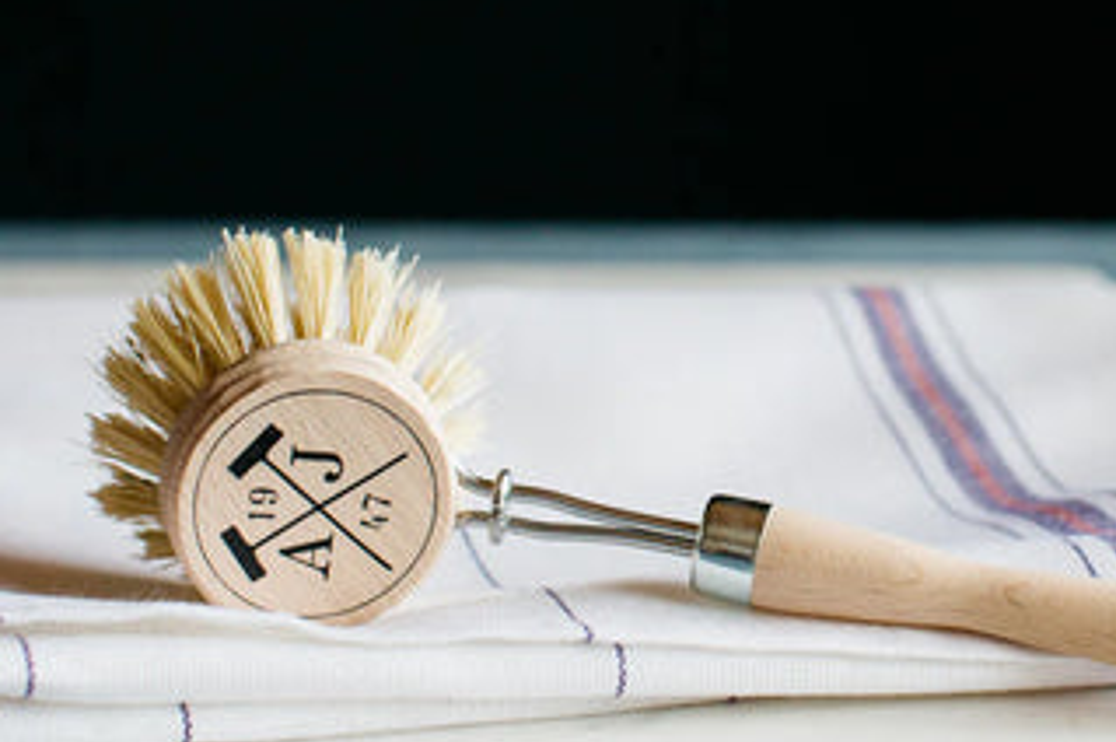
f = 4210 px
Input: For the round wooden brush head, is its width over 3 centimeters? Write 1 for yes and 0 for no.
Output: 1
Input: Distance of the round wooden brush head from the lens?
Output: 59.7 centimeters
